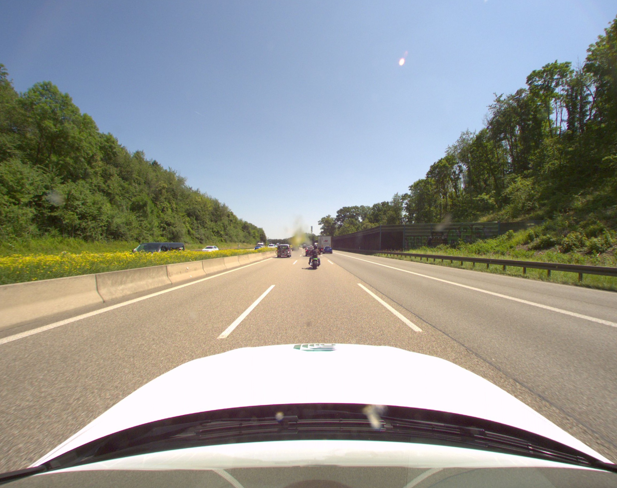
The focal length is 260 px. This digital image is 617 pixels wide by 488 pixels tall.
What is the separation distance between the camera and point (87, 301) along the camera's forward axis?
684 cm

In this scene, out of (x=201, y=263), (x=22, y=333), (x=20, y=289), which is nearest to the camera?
(x=22, y=333)

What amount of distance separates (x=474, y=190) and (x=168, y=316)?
81661 mm

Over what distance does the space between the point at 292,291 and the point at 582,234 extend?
26.3 metres

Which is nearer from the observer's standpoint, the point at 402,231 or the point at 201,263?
the point at 201,263

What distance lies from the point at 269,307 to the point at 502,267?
14.5m

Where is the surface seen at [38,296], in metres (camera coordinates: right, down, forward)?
(-5.93, 1.13, 5.75)

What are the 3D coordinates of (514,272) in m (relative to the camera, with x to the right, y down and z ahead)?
(10.58, 1.42, 13.17)

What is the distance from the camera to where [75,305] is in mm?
6441

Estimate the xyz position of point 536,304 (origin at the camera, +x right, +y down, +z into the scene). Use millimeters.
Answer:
(5703, 1505, 6433)

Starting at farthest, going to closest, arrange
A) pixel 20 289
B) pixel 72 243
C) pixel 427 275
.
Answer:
1. pixel 72 243
2. pixel 427 275
3. pixel 20 289

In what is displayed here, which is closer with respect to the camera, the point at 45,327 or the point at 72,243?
the point at 45,327

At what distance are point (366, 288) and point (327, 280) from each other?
268cm

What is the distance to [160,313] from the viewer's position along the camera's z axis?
615cm

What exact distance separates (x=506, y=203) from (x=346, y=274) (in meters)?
43.8

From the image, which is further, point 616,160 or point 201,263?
point 616,160

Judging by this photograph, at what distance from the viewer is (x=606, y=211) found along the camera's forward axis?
78.5ft

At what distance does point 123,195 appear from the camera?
185 feet

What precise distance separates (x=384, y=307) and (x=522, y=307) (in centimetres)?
326

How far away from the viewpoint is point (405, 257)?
87.6 ft

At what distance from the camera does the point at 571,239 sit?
20.2 meters

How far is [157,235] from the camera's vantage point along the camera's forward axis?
57278 mm

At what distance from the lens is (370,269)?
54.6 ft
